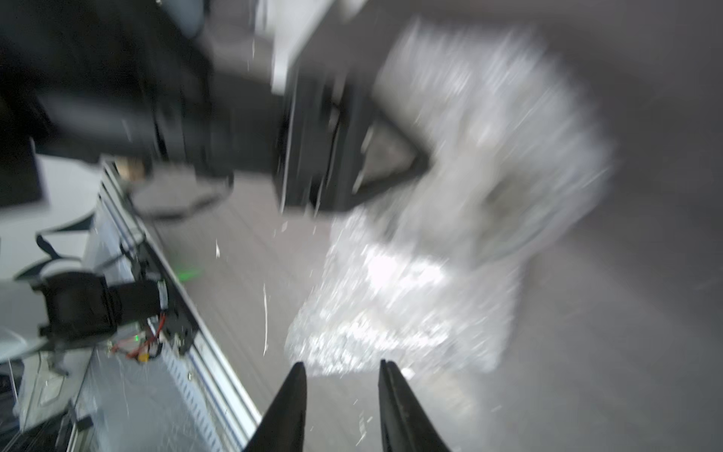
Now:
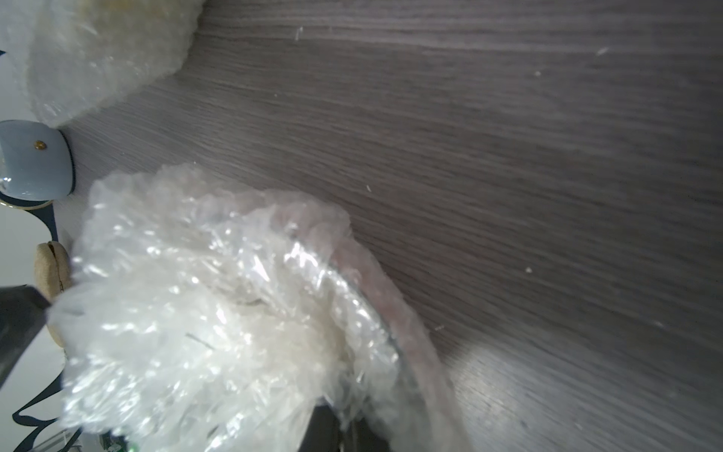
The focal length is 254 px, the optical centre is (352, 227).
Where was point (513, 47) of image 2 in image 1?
out of view
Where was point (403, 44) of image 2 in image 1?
out of view
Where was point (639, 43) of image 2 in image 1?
out of view
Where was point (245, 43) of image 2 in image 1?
out of view
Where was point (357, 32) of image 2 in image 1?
out of view
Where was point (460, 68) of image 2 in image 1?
out of view
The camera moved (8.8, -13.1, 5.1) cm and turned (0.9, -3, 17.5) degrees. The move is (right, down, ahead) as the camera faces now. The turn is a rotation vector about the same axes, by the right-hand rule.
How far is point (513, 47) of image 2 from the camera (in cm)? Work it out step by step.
In image 1: out of view, so can't triangulate
Depth ≈ 7.8 cm
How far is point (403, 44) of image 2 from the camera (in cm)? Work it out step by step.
In image 1: out of view, so can't triangulate
Depth ≈ 9.3 cm
